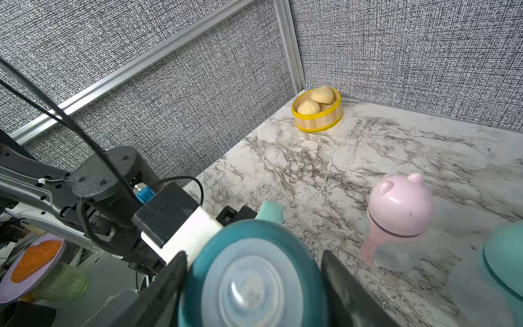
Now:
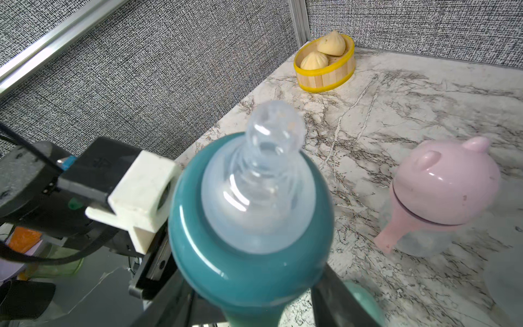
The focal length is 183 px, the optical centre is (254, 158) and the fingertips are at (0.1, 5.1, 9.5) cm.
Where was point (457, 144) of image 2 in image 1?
[405, 176]
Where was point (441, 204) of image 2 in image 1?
[397, 219]
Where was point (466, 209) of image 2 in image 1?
[412, 222]
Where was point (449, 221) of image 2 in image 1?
[405, 232]
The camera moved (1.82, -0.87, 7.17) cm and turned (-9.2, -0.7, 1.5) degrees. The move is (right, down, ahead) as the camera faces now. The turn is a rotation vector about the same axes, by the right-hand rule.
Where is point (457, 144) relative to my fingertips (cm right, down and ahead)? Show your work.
In image 1: (405, 176)
Lens distortion: small
With the camera's turn undone = (405, 176) rotated by (9.2, 0.7, -1.5) degrees = (409, 143)
Parallax in x = 409 − 457 = -48 px
Pixels from centre = 409 − 254 = 155 px
Depth = (focal length × move right − pixels from centre × move ahead) ÷ parallax = (183 × 1.82 − 155 × 7.17) ÷ (-48) = (333.06 − 1111.35) ÷ (-48) = -778.29 ÷ (-48) = 16.2 cm
Right of the camera = (x − centre x) × depth ÷ focal length = (457 − 254) × 16.2 ÷ 183 = 18.0 cm
Down from the camera = (y − centre y) × depth ÷ focal length = (144 − 158) × 16.2 ÷ 183 = -1.2 cm
Offset = (right, down, depth) − fingertips = (18.0, -1.2, 16.2) − (0.1, 5.1, 9.5) = (17.9, -6.3, 6.7) cm
Would closing now pinch that exact spot? no
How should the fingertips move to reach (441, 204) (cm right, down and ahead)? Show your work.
In image 1: (397, 219)
Lens distortion: small
With the camera's turn undone = (397, 219) rotated by (9.2, 0.7, -1.5) degrees = (396, 185)
Parallax in x = 396 − 441 = -45 px
Pixels from centre = 396 − 254 = 142 px
Depth = (focal length × move right − pixels from centre × move ahead) ÷ parallax = (183 × 1.82 − 142 × 7.17) ÷ (-45) = (333.06 − 1018.14) ÷ (-45) = -685.08 ÷ (-45) = 15.2 cm
Right of the camera ≈ 15.6 cm
Down from the camera ≈ 3.6 cm
Offset = (right, down, depth) − fingertips = (15.6, 3.6, 15.2) − (0.1, 5.1, 9.5) = (15.5, -1.5, 5.7) cm
Would closing now pinch that exact spot? no
